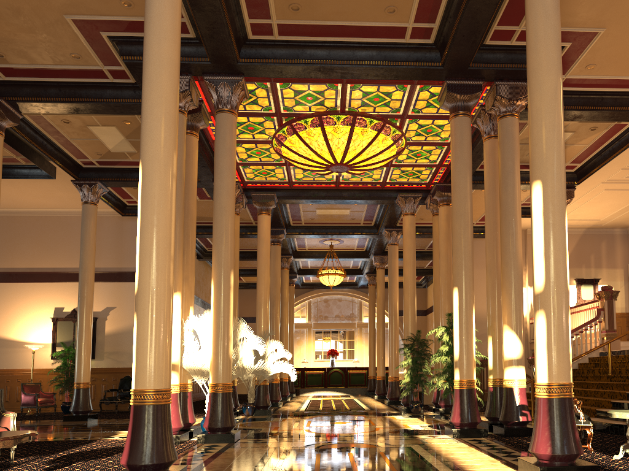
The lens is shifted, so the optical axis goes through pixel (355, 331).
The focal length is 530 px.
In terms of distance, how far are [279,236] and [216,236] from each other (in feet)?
30.4

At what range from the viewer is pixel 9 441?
4.76 meters

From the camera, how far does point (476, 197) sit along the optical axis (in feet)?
52.0

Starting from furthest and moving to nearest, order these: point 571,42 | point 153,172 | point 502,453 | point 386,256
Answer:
1. point 386,256
2. point 571,42
3. point 502,453
4. point 153,172

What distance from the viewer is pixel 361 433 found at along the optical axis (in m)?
9.32

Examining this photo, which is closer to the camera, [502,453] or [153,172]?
[153,172]

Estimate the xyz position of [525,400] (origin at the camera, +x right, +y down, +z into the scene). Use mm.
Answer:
(2755, 1131, 8658)

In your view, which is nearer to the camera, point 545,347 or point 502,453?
point 545,347

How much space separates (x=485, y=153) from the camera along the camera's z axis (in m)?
9.91

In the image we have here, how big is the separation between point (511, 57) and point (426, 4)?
186cm

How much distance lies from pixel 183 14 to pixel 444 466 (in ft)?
23.6

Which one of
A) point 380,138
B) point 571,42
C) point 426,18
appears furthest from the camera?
point 380,138

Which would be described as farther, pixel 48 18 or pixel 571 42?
pixel 571 42

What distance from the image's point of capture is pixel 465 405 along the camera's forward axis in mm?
8542

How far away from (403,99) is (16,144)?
8.26 m

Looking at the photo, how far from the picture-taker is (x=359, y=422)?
445 inches

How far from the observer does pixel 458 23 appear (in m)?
7.50

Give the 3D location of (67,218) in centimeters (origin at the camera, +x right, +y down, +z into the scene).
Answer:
(-913, -353, 1676)

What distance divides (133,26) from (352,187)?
7.55m

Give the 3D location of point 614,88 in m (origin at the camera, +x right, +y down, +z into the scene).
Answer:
(4.67, -4.44, 9.80)

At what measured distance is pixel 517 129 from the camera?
9030mm

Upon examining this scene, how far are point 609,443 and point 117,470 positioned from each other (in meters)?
6.50

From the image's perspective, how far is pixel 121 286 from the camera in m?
16.7
